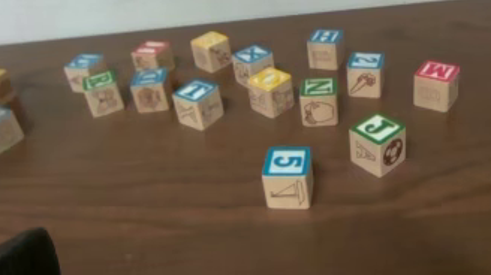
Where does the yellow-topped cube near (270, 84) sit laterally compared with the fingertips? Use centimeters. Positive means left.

+2.2

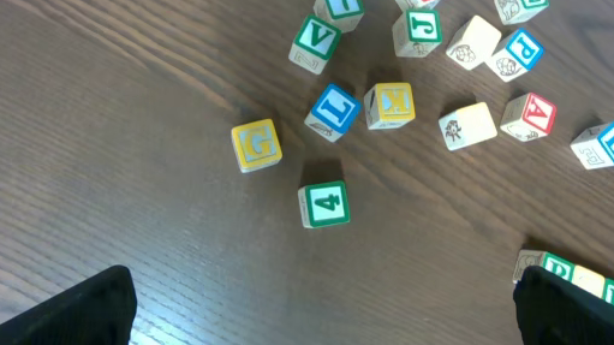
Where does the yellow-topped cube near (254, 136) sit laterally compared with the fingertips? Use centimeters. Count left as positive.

+4.9

